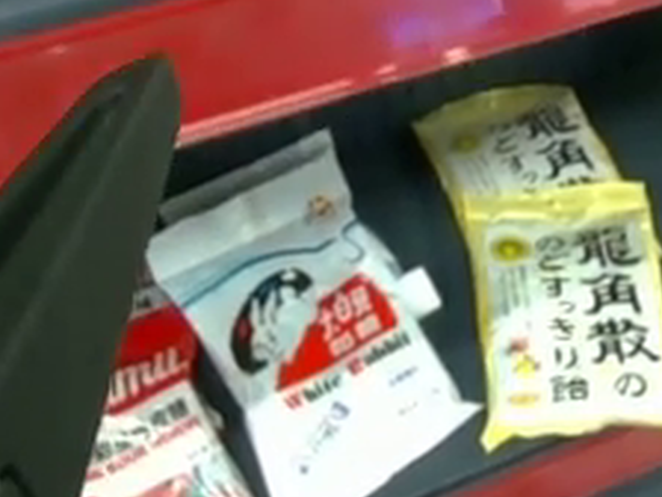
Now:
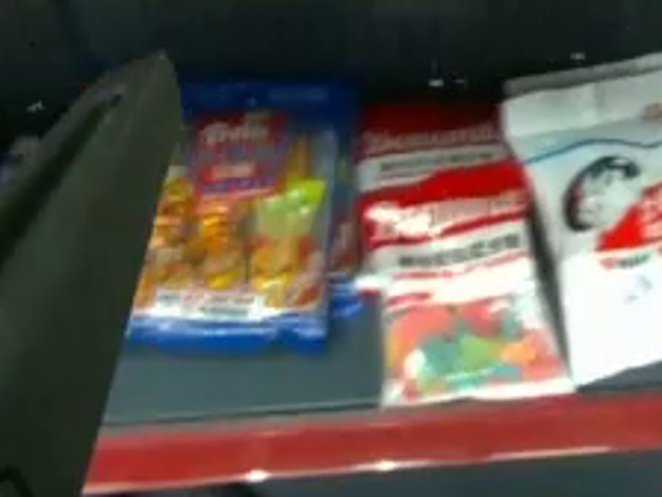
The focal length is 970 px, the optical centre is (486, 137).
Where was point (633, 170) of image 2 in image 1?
[305, 281]
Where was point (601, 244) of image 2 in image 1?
[281, 380]
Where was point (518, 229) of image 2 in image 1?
[183, 392]
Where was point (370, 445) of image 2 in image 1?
out of view
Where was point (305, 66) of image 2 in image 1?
out of view
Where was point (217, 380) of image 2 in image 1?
out of view
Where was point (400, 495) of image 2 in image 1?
out of view
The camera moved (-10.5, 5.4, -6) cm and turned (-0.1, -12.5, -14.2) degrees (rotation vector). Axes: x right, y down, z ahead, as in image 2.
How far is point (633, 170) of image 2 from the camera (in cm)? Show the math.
Same point in image 1: (305, 281)
Lens distortion: small
Corrected for the turn = (305, 281) rotated by (0.1, 12.5, 14.2) degrees = (488, 254)
Shift in x = 488 - 633 = -145 px
Pixels from centre = 488 - 486 = 2 px
Depth = (focal length * move right - pixels from centre * move ahead) / shift = (970 * (-10.5) - 2 * (-6)) / (-145) = (-10185 - (-12)) / (-145) = -10173 / (-145) = 70.2 cm
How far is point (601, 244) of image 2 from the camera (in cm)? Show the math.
Same point in image 1: (281, 380)
Lens distortion: small
Corrected for the turn = (281, 380) rotated by (0.1, 12.5, 14.2) degrees = (442, 341)
Shift in x = 442 - 601 = -159 px
Pixels from centre = 442 - 486 = -44 px
Depth = (focal length * move right - pixels from centre * move ahead) / shift = (970 * (-10.5) - (-44) * (-6)) / (-159) = (-10185 - 264) / (-159) = -10449 / (-159) = 65.7 cm
